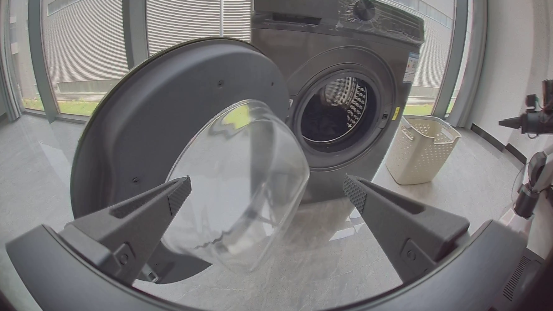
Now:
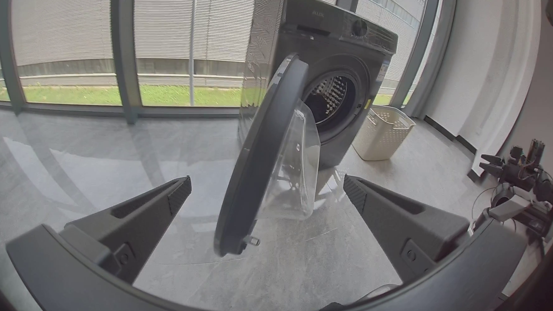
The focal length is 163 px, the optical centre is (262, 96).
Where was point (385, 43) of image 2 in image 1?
[406, 29]
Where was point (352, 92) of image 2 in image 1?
[373, 98]
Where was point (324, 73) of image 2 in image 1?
[327, 74]
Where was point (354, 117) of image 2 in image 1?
[380, 131]
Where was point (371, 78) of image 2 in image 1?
[396, 78]
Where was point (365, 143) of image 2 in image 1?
[400, 163]
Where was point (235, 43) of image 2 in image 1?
hidden
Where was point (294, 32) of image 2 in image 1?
[271, 24]
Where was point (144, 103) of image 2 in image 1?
hidden
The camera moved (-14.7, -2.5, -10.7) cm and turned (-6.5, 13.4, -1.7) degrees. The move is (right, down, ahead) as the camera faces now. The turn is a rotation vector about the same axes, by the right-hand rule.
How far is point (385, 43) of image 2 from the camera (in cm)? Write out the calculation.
In image 1: (406, 29)
Lens distortion: too large to triangulate
Depth ≈ 55.8 cm
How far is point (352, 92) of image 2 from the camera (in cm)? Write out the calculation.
In image 1: (373, 98)
Lens distortion: too large to triangulate
Depth ≈ 66.6 cm
